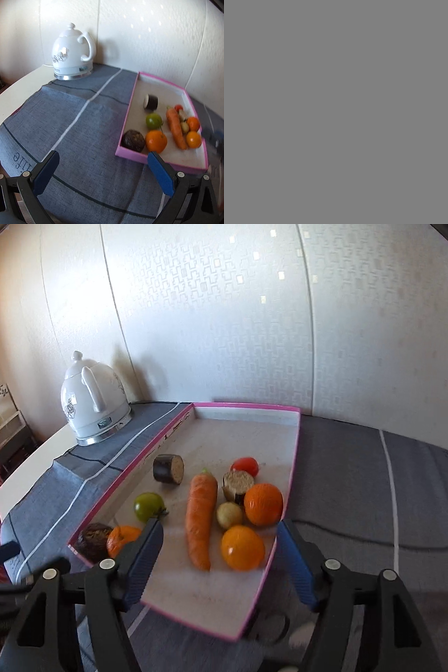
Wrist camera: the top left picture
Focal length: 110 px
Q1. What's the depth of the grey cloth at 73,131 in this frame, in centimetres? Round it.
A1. 18

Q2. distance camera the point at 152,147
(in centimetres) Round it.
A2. 15

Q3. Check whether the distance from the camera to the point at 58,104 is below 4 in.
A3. Nope.

